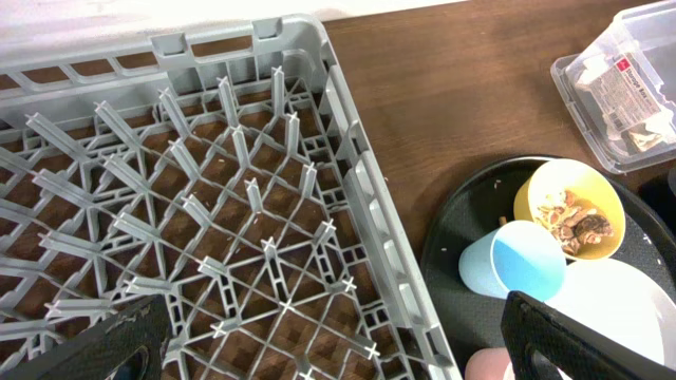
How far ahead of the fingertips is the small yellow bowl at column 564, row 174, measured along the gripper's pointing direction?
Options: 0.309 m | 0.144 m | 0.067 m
0.309 m

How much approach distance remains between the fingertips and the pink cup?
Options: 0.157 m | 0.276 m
0.157 m

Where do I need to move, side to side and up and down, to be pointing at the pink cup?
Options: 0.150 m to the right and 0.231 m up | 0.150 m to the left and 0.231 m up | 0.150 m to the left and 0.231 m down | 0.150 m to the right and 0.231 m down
0.150 m to the right and 0.231 m down

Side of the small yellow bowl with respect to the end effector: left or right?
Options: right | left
right

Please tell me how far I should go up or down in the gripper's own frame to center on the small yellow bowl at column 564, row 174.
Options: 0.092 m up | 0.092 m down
0.092 m down

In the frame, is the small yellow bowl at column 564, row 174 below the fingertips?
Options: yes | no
no

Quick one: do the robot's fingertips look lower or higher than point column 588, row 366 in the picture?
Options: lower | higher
higher

